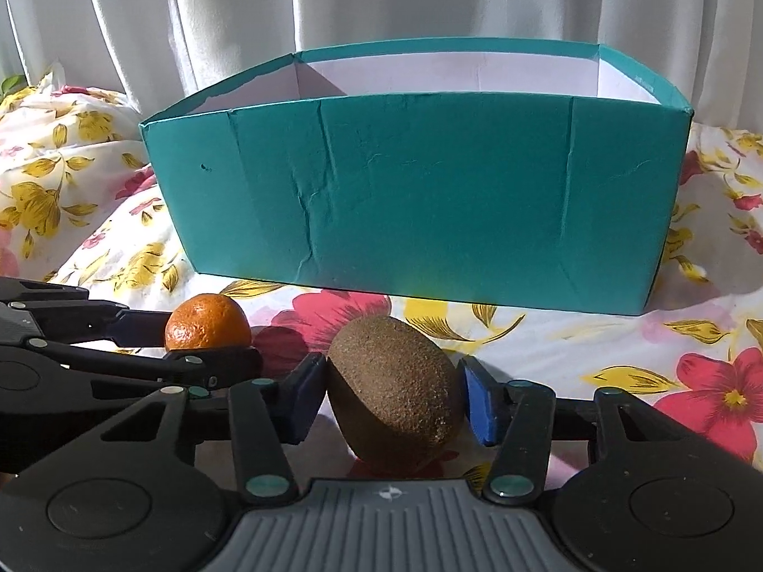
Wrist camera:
1. Kindly provide the distance between the floral cloth at (728, 351) and the brown kiwi at (395, 388). Answer in m.
Roughly 0.176 m.
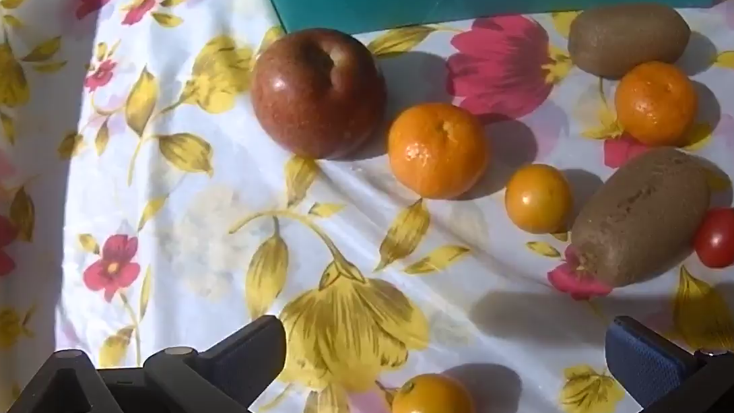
2. Kindly provide the distance between the floral cloth at (99, 193) and the red-brown speckled apple at (316, 87). Answer in m.
Roughly 0.168 m.
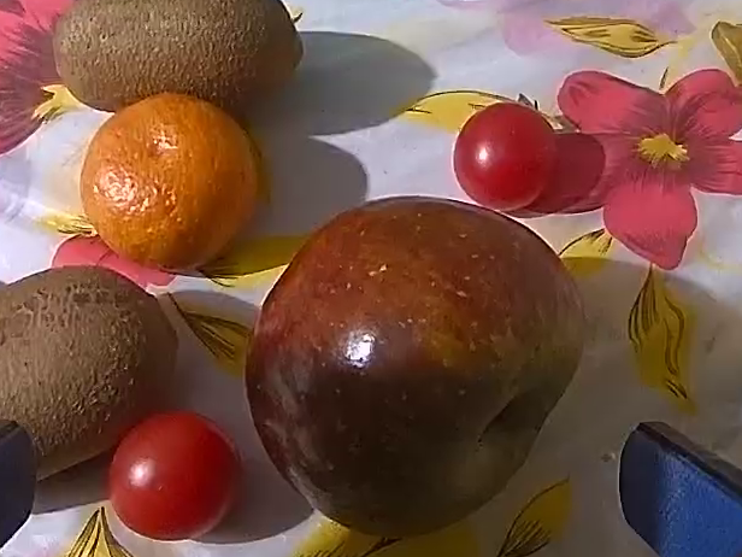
3. Kindly provide the distance between the mandarin at (168, 181) and the small red tomato at (175, 464). Answer in m.
Roughly 0.066 m.
